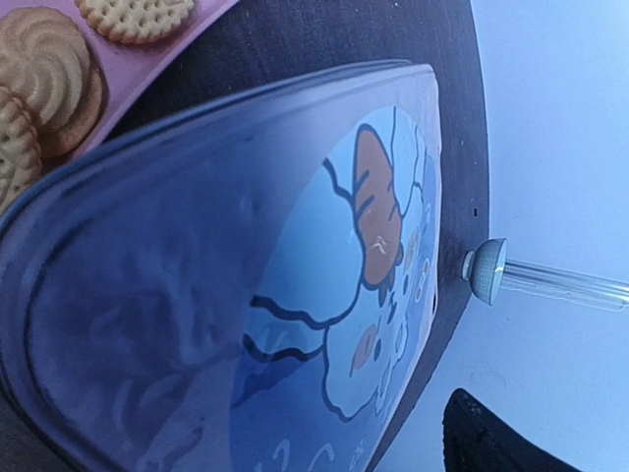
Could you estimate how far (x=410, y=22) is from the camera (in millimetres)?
256

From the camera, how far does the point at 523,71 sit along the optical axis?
44.2 cm

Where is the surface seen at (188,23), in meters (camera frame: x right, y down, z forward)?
(-0.051, -0.082, 0.105)

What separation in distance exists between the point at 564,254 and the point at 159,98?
75.8cm

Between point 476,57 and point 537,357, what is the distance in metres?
0.54

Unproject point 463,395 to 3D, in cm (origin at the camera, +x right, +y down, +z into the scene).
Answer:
(4.1, 4.6, 8.2)

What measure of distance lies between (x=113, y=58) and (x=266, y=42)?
3.26 inches

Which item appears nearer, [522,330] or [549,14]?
[549,14]

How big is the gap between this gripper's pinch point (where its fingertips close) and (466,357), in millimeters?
580

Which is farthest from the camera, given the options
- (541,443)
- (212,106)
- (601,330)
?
(601,330)

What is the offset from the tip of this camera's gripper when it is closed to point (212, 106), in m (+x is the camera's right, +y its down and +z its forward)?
(-0.048, -0.110, 0.041)

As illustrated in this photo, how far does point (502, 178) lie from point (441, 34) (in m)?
0.37

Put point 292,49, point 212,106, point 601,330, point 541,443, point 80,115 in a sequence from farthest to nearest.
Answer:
point 601,330
point 541,443
point 292,49
point 212,106
point 80,115

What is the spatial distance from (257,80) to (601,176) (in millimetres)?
618

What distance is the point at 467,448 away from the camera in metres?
0.07

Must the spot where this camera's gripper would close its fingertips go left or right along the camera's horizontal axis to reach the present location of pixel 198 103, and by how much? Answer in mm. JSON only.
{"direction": "left", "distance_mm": 54}

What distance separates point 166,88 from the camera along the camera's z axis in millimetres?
116

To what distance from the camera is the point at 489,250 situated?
0.47m

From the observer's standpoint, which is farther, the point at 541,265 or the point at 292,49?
the point at 541,265

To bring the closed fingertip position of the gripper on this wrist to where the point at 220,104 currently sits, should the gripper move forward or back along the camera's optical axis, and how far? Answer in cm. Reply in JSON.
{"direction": "forward", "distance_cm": 4.2}

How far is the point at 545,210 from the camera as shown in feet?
1.84

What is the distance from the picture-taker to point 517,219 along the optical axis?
0.62 meters

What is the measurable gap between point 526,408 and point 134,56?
0.65 metres

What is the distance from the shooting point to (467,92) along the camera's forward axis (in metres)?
0.40

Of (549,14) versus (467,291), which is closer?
(549,14)

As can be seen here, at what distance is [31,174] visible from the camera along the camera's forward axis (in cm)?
7.2

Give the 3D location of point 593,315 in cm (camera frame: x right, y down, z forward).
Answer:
(57.7, 17.2, 52.3)
